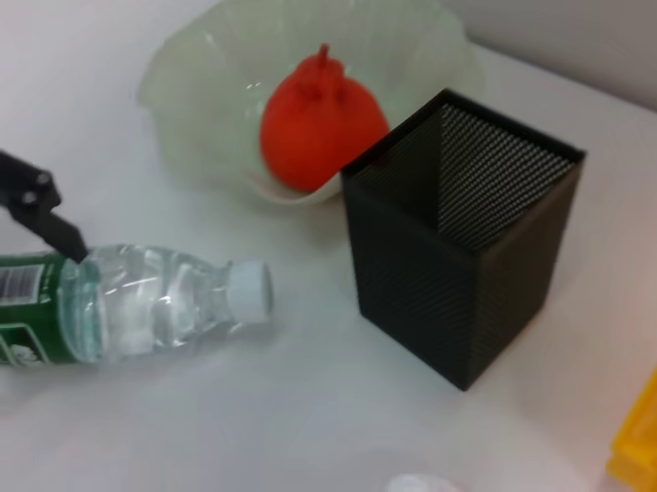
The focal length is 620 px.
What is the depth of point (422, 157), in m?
0.299
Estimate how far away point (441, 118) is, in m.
0.293
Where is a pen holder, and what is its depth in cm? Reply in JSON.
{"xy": [459, 200], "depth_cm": 32.8}
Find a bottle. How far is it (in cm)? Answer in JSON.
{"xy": [133, 299], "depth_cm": 31.0}
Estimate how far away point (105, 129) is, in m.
0.472
